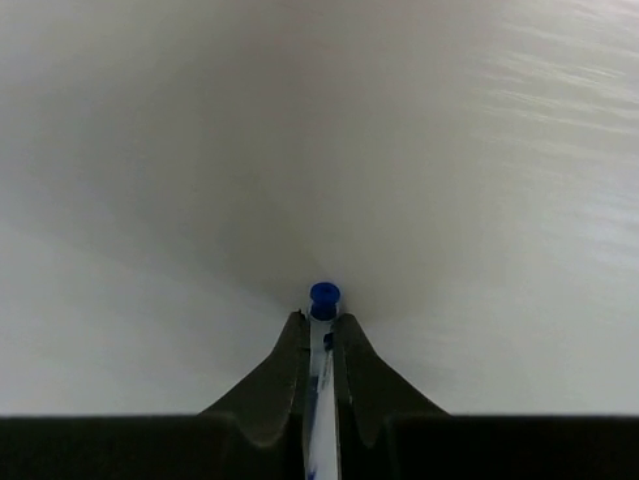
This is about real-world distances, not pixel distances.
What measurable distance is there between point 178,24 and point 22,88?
1.81 inches

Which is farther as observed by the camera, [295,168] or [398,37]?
[295,168]

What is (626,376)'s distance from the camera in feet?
0.470

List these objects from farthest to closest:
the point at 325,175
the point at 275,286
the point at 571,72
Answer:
the point at 275,286 → the point at 325,175 → the point at 571,72

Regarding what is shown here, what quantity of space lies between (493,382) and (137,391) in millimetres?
123

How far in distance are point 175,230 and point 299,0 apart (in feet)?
0.227

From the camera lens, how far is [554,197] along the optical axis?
0.391 ft

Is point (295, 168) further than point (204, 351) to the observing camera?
No

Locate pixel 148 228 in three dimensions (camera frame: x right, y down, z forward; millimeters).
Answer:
(-48, -3, 144)

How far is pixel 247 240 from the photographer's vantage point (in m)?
0.141

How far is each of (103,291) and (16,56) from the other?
0.070 m

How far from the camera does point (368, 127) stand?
0.388 feet

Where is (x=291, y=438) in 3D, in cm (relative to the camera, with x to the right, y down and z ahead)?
(-0.2, 1.6, 4.1)

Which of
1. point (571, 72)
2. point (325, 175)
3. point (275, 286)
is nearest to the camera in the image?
point (571, 72)

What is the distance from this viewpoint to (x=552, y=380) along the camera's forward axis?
5.86 inches

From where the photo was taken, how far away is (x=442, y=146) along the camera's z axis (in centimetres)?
11.8

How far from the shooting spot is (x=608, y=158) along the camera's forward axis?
11.2 centimetres

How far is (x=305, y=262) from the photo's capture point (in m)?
0.141

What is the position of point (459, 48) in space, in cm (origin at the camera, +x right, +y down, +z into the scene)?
(2.9, -4.0, 10.6)

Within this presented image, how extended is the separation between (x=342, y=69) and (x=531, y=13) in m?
0.040

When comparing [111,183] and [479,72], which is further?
[111,183]

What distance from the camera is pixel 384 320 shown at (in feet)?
0.484

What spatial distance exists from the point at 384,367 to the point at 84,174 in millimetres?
95
